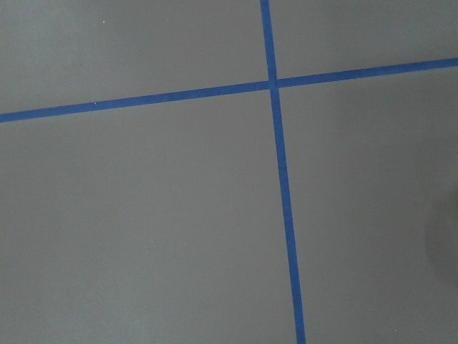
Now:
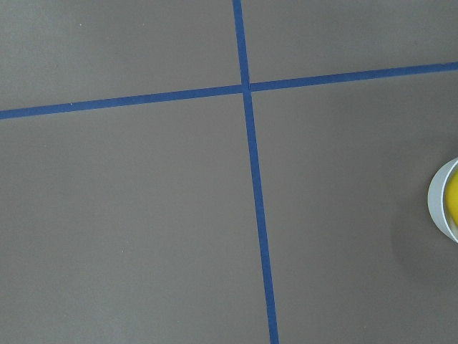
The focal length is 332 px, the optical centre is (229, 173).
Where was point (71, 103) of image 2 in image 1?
[95, 102]
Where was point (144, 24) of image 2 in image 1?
[167, 20]
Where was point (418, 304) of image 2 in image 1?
[455, 310]
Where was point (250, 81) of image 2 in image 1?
[278, 77]
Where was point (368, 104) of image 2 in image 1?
[402, 100]
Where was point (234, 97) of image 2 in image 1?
[261, 93]
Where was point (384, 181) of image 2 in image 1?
[419, 181]
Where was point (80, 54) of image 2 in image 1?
[103, 52]
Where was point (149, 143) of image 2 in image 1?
[174, 142]
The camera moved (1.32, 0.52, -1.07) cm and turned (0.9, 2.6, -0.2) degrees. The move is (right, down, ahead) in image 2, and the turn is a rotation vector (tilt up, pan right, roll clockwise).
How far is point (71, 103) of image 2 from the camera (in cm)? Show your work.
Match in image 1: (95, 102)
Lens distortion: small
Corrected for the turn = (95, 102) rotated by (-0.9, -2.6, 0.2) degrees = (78, 106)
Disparity in x = 78 - 71 = 7 px, too small to triangulate
Depth by eye ≈ 39.3 cm
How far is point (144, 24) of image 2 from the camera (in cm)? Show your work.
Match in image 1: (167, 20)
Lens distortion: small
Corrected for the turn = (167, 20) rotated by (-0.9, -2.6, 0.2) degrees = (152, 25)
Disparity in x = 152 - 144 = 8 px, too small to triangulate
Depth by eye ≈ 39.3 cm
